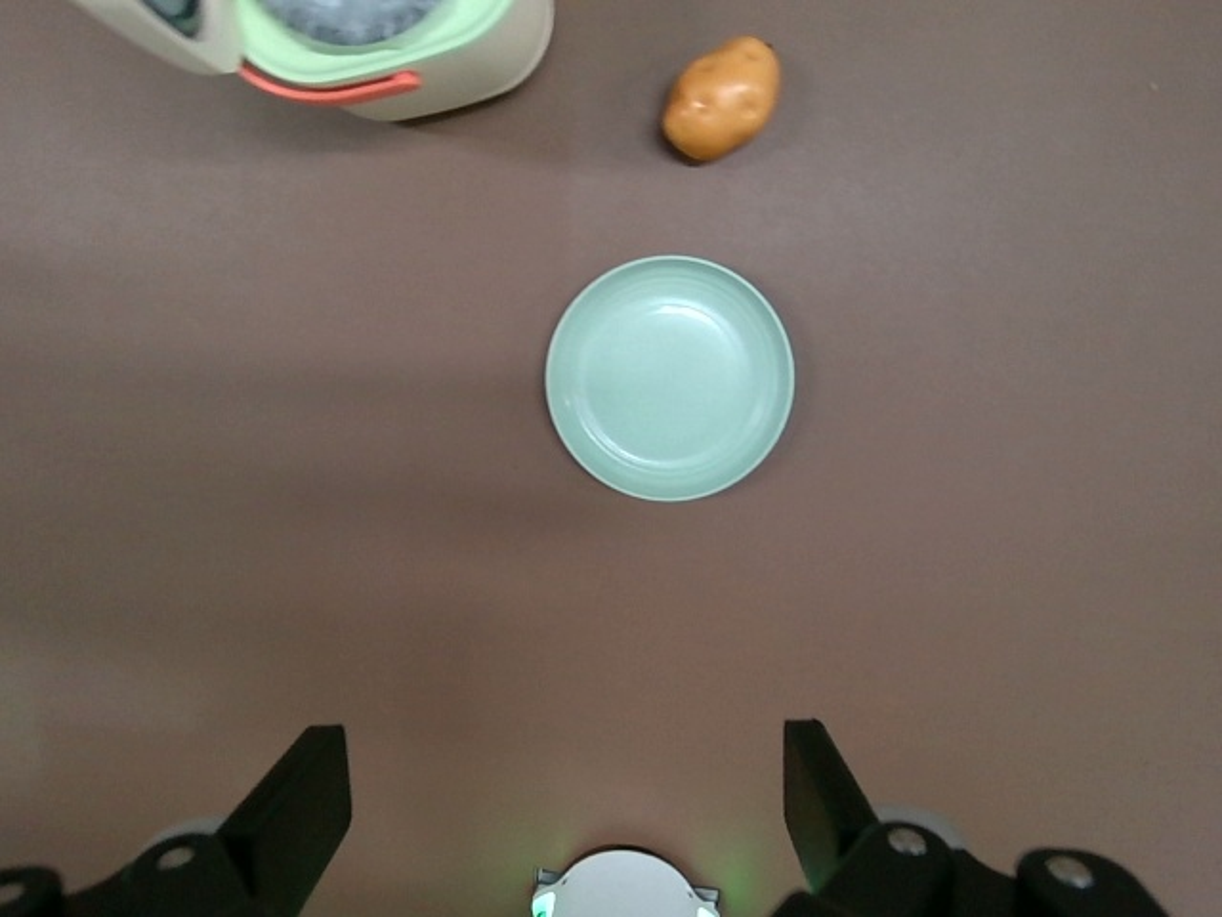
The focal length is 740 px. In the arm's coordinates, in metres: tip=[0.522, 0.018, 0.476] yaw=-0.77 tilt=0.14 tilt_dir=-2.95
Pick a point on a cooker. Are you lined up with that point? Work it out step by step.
Cooker: pixel (375, 56)
Spot straight below the gripper: (653, 390)
Error right in the picture ~ -0.158 m
Error up in the picture ~ 0.220 m
Picture right, in the arm's axes = (cos(yaw), sin(yaw)) = (cos(-0.77), sin(-0.77)) = (0.718, -0.696)
Picture up, in the arm's axes = (-sin(yaw), cos(yaw)) = (0.696, 0.718)
Move = error right * picture right + error up * picture up = -0.158 * (0.718, -0.696) + 0.220 * (0.696, 0.718) = (0.040, 0.268) m
Goal = tip + move = (0.522, 0.018) + (0.040, 0.268) = (0.562, 0.286) m
Distance to move = sqrt(0.040**2 + 0.268**2) = 0.271 m
Lined up (within 0.02 m)? 0.271 >= 0.02, so no
